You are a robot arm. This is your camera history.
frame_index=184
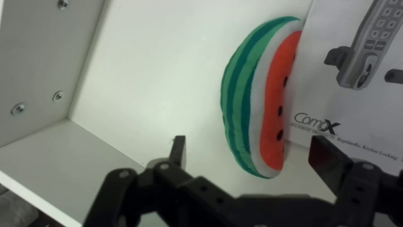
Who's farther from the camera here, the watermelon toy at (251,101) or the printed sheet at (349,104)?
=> printed sheet
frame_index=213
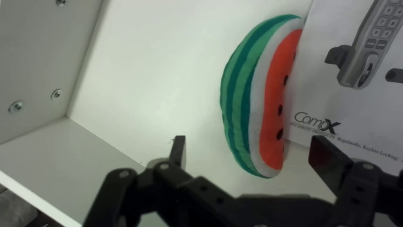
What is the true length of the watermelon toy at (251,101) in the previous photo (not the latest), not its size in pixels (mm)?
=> 119
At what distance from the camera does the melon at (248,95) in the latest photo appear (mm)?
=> 151
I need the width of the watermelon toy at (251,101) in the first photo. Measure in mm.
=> 46
